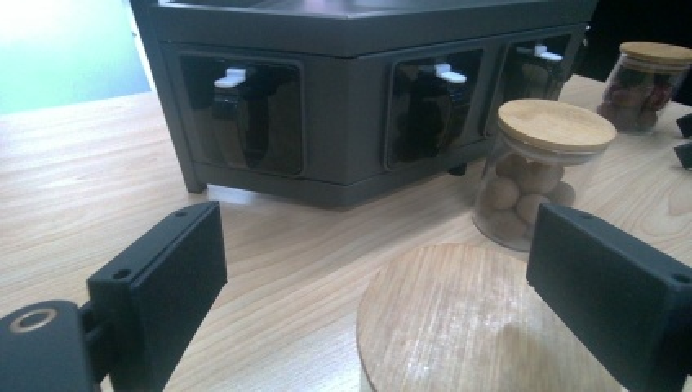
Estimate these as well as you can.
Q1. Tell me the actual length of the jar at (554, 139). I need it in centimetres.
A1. ~9.5 centimetres

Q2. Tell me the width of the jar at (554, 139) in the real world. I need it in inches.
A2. ~2.3 inches

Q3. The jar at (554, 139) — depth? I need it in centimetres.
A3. ~19.0 centimetres

